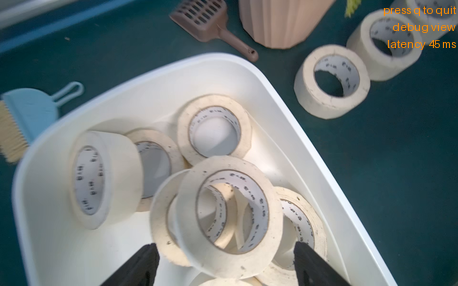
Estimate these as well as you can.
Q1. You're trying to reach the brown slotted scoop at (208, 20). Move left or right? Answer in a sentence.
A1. Compared with the jaws, the brown slotted scoop at (208, 20) is off to the left.

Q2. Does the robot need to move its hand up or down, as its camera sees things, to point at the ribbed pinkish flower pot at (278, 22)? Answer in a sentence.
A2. To point right at the ribbed pinkish flower pot at (278, 22), the image-frame shift for the gripper is up.

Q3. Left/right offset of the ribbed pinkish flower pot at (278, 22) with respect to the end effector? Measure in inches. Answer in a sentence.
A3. The horizontal offset in the image from the tool tip to the ribbed pinkish flower pot at (278, 22) is 3.2 in to the right.

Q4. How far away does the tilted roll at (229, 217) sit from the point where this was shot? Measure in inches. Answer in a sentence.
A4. Seen from the camera, the tilted roll at (229, 217) lies at a depth of 8.7 in.

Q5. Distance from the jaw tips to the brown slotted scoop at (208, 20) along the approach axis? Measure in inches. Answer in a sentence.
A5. To be level with the brown slotted scoop at (208, 20), the gripper must still advance 12.1 in.

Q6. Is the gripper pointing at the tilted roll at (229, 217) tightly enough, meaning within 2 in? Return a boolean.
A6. false

